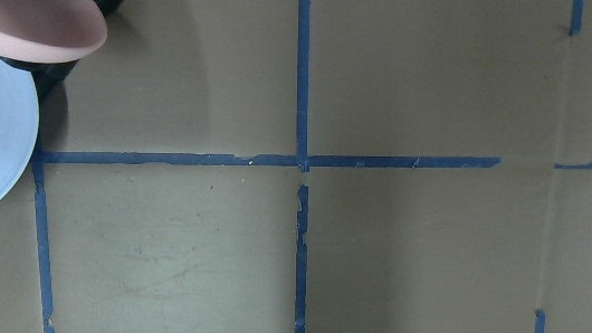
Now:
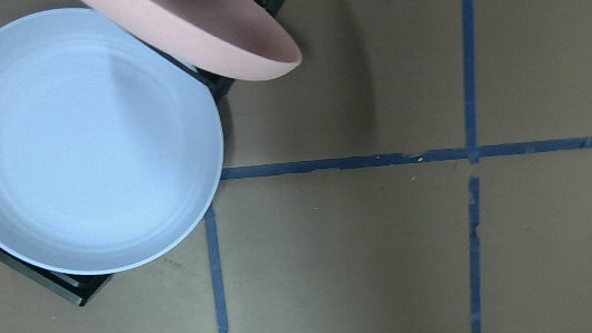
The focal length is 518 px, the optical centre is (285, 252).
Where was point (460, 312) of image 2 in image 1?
[286, 317]
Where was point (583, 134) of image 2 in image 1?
[412, 156]
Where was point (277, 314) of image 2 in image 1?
[102, 300]
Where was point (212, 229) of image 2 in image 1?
[42, 210]
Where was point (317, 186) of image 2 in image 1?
[148, 178]
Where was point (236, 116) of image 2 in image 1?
[70, 102]
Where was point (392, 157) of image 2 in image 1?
[223, 157]
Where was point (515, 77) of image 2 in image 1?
[346, 93]
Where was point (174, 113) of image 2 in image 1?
[2, 91]
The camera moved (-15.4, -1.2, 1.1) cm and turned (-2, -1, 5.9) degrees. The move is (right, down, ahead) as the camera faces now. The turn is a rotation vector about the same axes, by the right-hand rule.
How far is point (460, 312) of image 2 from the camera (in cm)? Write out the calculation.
In image 1: (286, 317)
Lens distortion: small
Corrected for the turn = (286, 317) rotated by (2, 1, -5.9) degrees = (301, 298)
Parallax in x = 301 - 460 = -159 px
Pixels from centre = 301 - 285 = 16 px
Depth = (focal length * move right - pixels from centre * move ahead) / parallax = (518 * (-15.4) - 16 * 1.1) / (-159) = (-7977.2 - 17.6) / (-159) = -7994.8 / (-159) = 50.3 cm
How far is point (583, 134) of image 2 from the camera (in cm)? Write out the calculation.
In image 1: (412, 156)
Lens distortion: small
Corrected for the turn = (412, 156) rotated by (2, 1, -5.9) degrees = (411, 124)
Parallax in x = 411 - 583 = -172 px
Pixels from centre = 411 - 285 = 126 px
Depth = (focal length * move right - pixels from centre * move ahead) / parallax = (518 * (-15.4) - 126 * 1.1) / (-172) = (-7977.2 - 138.6) / (-172) = -8115.8 / (-172) = 47.2 cm
